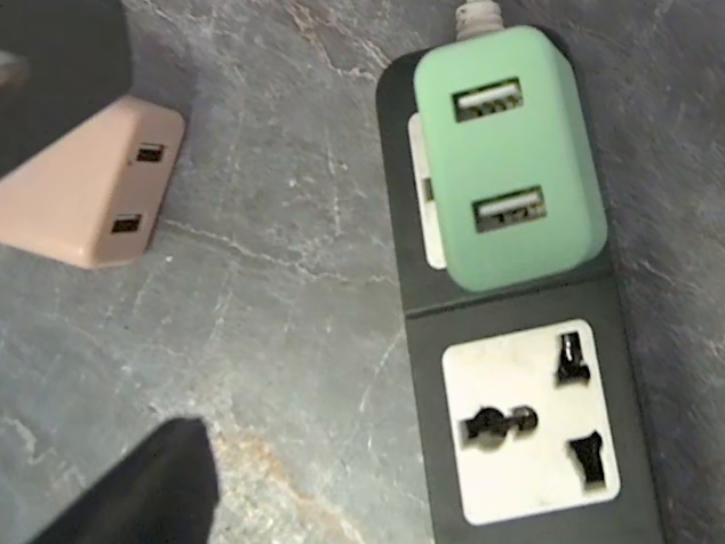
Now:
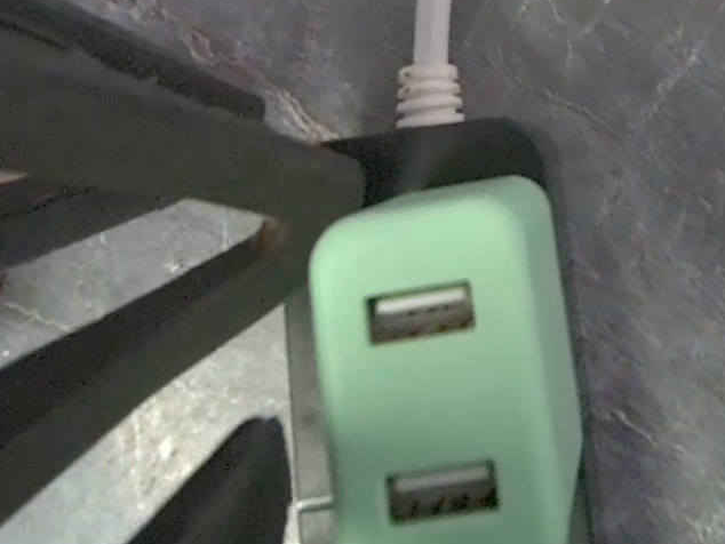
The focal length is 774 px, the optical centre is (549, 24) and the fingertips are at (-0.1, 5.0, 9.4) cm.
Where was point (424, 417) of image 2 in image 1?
[494, 165]
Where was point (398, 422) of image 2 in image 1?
[477, 169]
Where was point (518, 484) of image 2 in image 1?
[558, 204]
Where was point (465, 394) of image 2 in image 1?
[520, 149]
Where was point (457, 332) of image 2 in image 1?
[513, 109]
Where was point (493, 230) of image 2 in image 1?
[532, 47]
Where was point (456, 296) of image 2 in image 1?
[510, 89]
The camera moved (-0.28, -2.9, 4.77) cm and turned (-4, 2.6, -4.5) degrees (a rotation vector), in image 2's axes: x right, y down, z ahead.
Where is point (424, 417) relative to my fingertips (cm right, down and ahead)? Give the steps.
In image 1: (494, 165)
Lens distortion: small
Without the rotation = (494, 165) rotated by (4, -2.6, 4.5) degrees = (451, 104)
Parallax in y = 104 - 417 = -313 px
Pixels from centre = 104 - 24 = 80 px
Depth = (focal length · move down - pixels from centre · move ahead) / parallax = (774 · (-2.9) - 80 · 4.77) / (-313) = (-2244.6 - 381.6) / (-313) = -2626.2 / (-313) = 8.4 cm
Right of the camera ≈ -1.4 cm
Down from the camera ≈ 4.0 cm
Offset = (right, down, depth) - fingertips = (-1.4, 4.0, 8.4) - (-0.1, 5.0, 9.4) = (-1.3, -1.0, -1.0) cm
Between the fingers? maybe
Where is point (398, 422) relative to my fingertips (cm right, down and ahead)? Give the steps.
In image 1: (477, 169)
Lens distortion: small
Without the rotation = (477, 169) rotated by (4, -2.6, 4.5) degrees = (433, 107)
Parallax in y = 107 - 422 = -315 px
Pixels from centre = 107 - 24 = 83 px
Depth = (focal length · move down - pixels from centre · move ahead) / parallax = (774 · (-2.9) - 83 · 4.77) / (-315) = (-2244.6 - 395.91) / (-315) = -2640.51 / (-315) = 8.4 cm
Right of the camera ≈ -1.6 cm
Down from the camera ≈ 4.1 cm
Offset = (right, down, depth) - fingertips = (-1.6, 4.1, 8.4) - (-0.1, 5.0, 9.4) = (-1.5, -0.9, -1.0) cm
Between the fingers? maybe
